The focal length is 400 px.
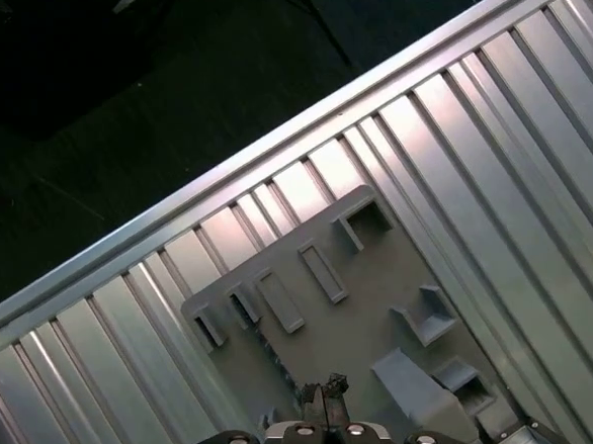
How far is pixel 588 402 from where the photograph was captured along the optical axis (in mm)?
358

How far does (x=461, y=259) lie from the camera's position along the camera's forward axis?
0.369 m

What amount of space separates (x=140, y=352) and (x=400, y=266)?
0.823 feet

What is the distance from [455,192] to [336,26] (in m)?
1.027

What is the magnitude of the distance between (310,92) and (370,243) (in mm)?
935

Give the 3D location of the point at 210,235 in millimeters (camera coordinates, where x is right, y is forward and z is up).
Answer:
(-80, 373, -12)

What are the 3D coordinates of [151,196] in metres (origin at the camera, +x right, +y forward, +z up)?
(-0.429, 1.182, 0.074)

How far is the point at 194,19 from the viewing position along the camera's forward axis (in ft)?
4.080

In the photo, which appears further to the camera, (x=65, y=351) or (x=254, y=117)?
(x=254, y=117)

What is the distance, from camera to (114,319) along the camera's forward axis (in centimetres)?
36.6

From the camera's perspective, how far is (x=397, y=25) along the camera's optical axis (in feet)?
4.030

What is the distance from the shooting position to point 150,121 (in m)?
1.208

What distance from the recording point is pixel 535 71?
0.383 metres

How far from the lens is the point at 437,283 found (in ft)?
1.209

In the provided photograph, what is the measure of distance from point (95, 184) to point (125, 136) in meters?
0.171

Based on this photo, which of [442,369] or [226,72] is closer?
[442,369]

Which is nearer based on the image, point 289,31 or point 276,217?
point 276,217

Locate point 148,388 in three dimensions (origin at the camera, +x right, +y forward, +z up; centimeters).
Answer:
(-13.6, 36.0, -15.3)

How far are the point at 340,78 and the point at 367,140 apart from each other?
901mm

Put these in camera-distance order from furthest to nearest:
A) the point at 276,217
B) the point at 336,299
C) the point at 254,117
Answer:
the point at 254,117 → the point at 276,217 → the point at 336,299

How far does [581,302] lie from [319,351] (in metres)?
0.246

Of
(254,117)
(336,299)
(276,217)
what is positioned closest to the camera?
(336,299)

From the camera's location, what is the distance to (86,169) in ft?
3.929
